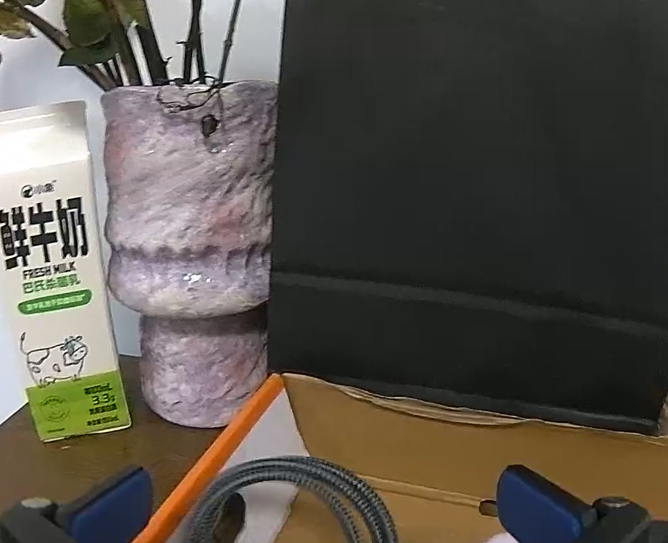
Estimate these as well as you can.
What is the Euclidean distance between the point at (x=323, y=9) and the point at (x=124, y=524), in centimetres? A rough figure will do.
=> 27
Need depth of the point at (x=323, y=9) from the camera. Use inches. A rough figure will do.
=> 11
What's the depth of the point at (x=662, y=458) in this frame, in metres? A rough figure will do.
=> 0.26
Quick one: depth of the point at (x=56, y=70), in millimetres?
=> 444
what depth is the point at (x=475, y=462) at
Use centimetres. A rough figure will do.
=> 30
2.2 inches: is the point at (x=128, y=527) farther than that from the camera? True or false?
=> true
